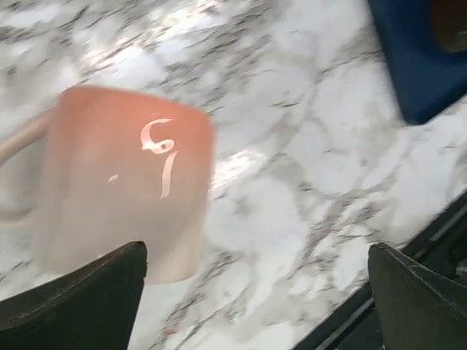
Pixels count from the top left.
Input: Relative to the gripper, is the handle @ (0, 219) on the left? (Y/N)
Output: Y
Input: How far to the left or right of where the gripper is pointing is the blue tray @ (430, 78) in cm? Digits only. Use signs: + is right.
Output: 16.4
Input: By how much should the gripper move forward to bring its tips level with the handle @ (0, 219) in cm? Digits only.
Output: 5.6
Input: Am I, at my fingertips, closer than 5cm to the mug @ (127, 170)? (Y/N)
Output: N
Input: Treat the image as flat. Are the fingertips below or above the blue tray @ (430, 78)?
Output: below
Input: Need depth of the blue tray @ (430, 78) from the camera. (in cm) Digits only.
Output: 39.3
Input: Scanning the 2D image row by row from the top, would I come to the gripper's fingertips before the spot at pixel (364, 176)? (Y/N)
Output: N
